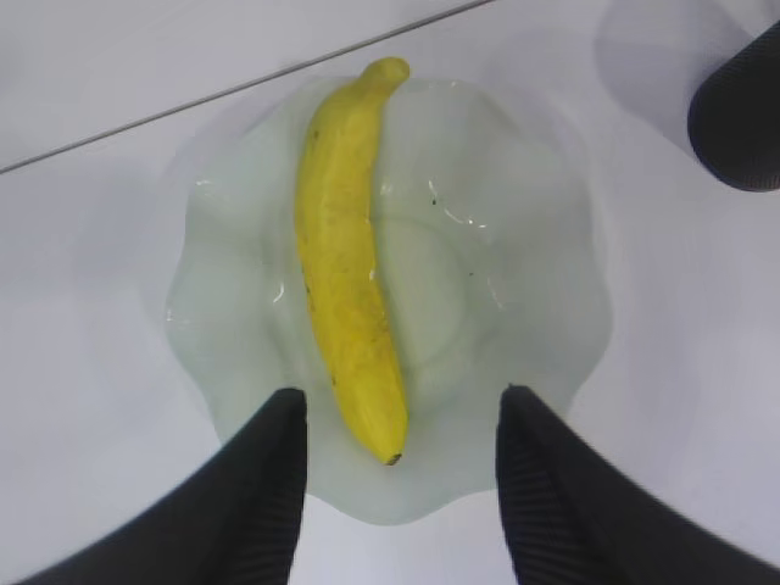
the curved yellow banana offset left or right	Left: 3.2 cm.
